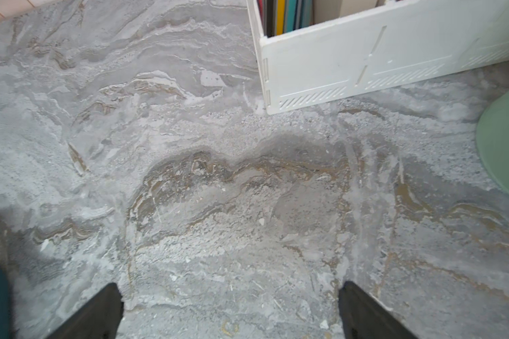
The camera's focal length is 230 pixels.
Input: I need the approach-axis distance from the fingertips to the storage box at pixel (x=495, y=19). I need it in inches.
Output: 4.7in
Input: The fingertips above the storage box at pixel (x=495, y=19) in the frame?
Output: no
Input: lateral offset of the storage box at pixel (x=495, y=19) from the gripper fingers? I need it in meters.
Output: 0.179m right
